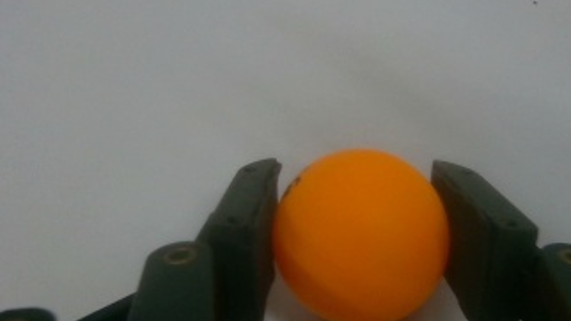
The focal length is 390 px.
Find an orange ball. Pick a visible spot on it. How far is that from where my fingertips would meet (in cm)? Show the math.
Where the fingertips would meet: at (349, 185), depth ≈ 11.2 cm
Orange ball: at (362, 233), depth ≈ 7.3 cm
Ahead = object depth − fingertip depth = 7.3 − 11.2 = -3.9 cm
Right of the fingertips ≈ 0.0 cm
Down from the fingertips ≈ 0.7 cm
Total distance = √(ahead² + right² + down²) = √((-3.9)² + 0.0² + 0.7²) = 4.0 cm
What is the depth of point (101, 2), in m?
0.16
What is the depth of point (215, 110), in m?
0.14
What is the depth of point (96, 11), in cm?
15.7
